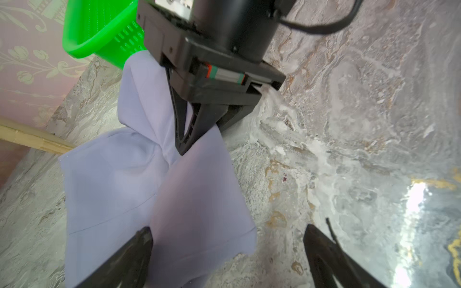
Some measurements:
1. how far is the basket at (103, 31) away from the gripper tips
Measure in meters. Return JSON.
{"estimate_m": 0.240}
